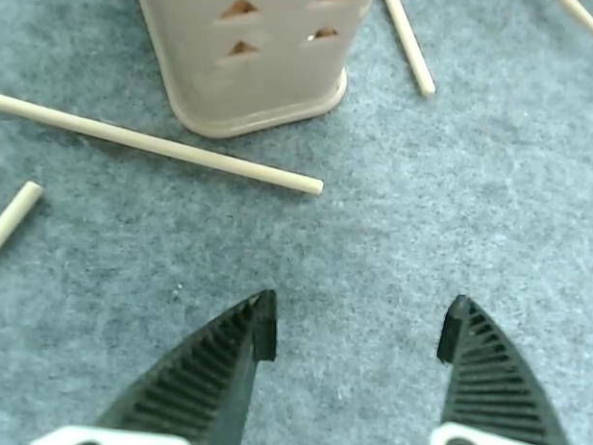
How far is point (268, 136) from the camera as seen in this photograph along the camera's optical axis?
175mm

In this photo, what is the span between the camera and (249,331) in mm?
109

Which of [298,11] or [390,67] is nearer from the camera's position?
[298,11]

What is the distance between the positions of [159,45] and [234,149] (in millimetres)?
51

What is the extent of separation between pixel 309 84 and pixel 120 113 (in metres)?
0.07

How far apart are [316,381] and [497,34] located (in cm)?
17.8

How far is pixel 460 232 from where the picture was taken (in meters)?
0.17

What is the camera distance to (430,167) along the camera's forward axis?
181 millimetres

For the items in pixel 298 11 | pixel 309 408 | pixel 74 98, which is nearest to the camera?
pixel 298 11

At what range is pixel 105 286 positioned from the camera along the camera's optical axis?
15.0cm

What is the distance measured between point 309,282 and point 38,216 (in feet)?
0.32

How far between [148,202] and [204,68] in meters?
0.06

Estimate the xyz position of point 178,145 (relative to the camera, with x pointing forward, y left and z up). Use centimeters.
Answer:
(16.2, 4.4, 2.9)

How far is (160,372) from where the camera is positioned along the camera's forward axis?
9.3 centimetres

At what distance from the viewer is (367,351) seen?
15.6 cm

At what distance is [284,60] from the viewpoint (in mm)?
140

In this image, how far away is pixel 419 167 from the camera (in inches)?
7.09

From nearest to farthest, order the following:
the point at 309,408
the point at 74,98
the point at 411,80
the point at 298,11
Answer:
the point at 298,11, the point at 309,408, the point at 74,98, the point at 411,80

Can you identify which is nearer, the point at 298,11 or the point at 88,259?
the point at 298,11

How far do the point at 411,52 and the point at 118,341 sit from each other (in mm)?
165

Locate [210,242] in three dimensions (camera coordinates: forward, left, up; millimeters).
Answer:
(160, 31, -7)

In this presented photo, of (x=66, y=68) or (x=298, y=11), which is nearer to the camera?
(x=298, y=11)

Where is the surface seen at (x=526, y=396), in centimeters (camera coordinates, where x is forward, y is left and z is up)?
(8.8, -4.7, -3.6)
